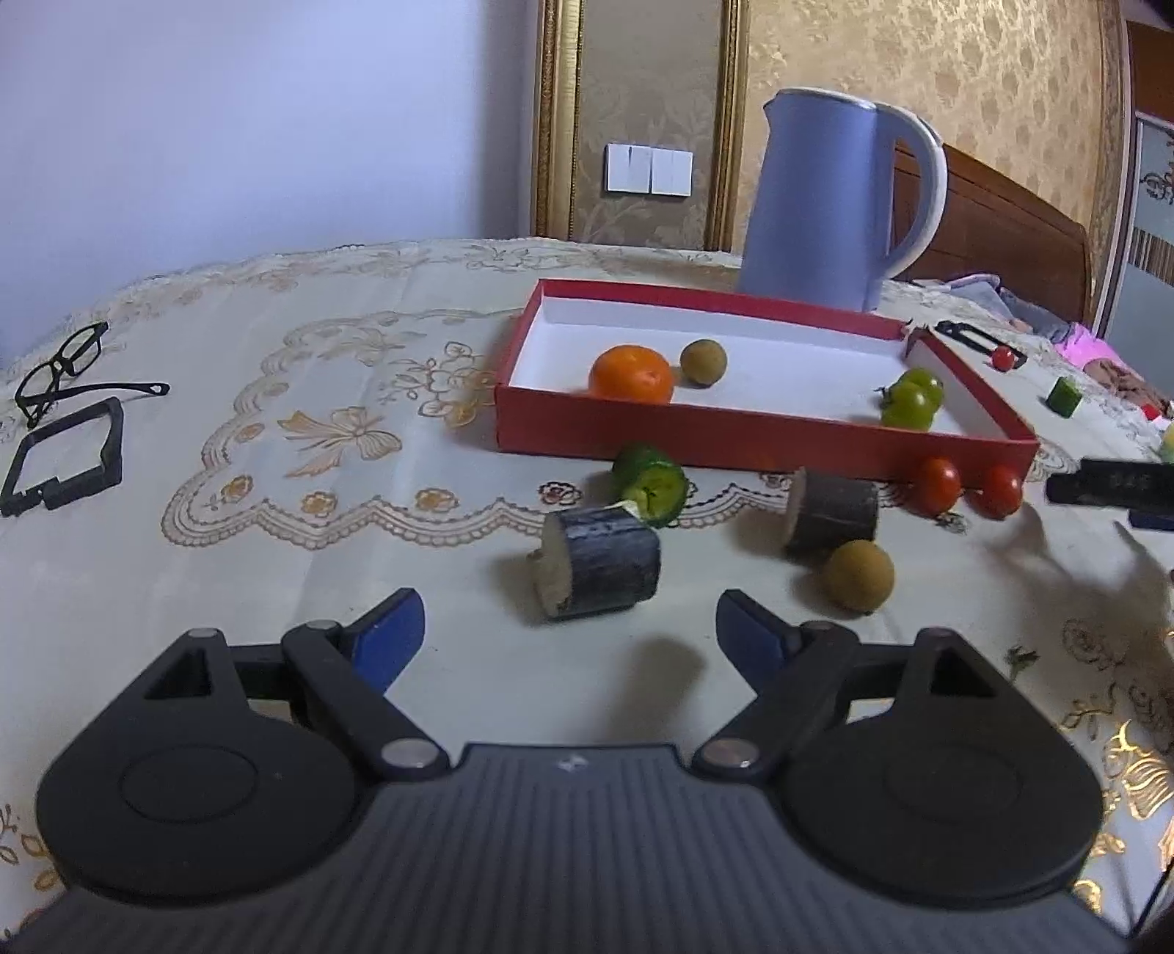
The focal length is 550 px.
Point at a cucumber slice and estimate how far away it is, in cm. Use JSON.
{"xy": [651, 485], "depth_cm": 21.3}
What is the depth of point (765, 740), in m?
0.06
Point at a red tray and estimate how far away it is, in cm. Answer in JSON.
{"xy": [733, 441], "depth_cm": 24.3}
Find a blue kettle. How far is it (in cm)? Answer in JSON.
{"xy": [828, 199], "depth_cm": 41.7}
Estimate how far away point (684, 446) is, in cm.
24.7
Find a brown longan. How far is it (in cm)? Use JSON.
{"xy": [702, 362], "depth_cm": 31.2}
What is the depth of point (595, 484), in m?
0.24
